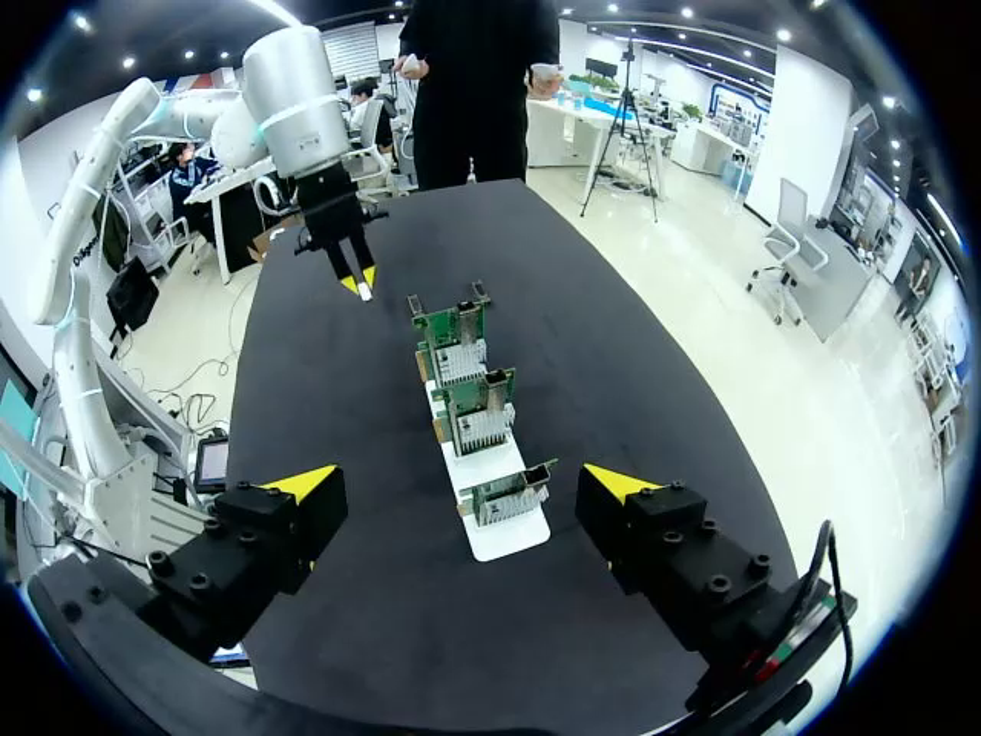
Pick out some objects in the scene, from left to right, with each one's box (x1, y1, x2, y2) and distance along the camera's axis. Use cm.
black monitor: [195, 435, 228, 492], 72.3 cm
cardboard box: [248, 215, 305, 264], 179.7 cm
gray office chair: [345, 98, 392, 202], 204.3 cm
green circuit board: [412, 302, 484, 350], 28.9 cm
green circuit board: [432, 368, 517, 454], 23.9 cm
green circuit board: [458, 458, 558, 526], 22.4 cm
white desk: [527, 98, 674, 202], 261.1 cm
black tripod: [581, 34, 658, 222], 176.2 cm
white desk: [671, 121, 750, 175], 288.0 cm

